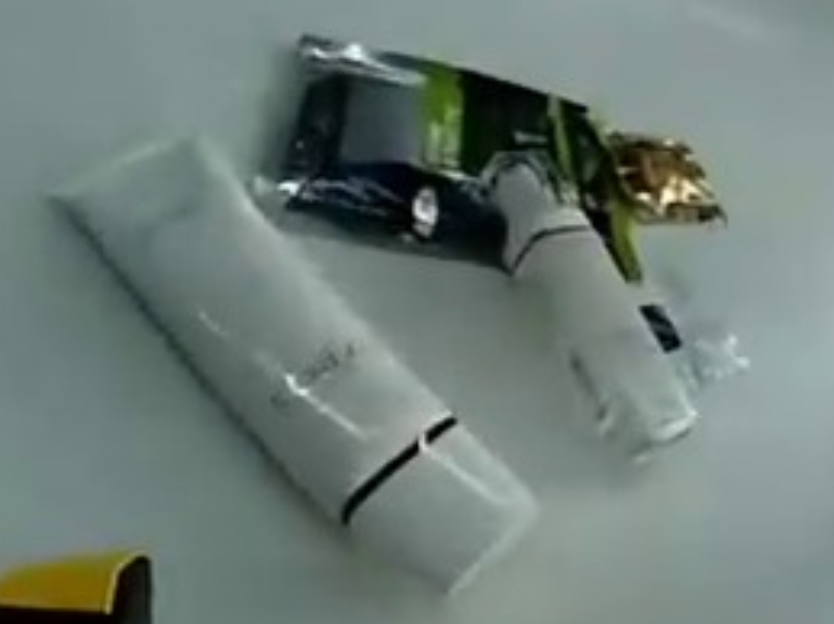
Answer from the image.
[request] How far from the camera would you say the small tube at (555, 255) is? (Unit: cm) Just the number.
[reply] 24.1
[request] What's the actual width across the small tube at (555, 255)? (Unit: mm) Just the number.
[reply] 30
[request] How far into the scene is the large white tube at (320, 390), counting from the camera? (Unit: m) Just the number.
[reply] 0.178
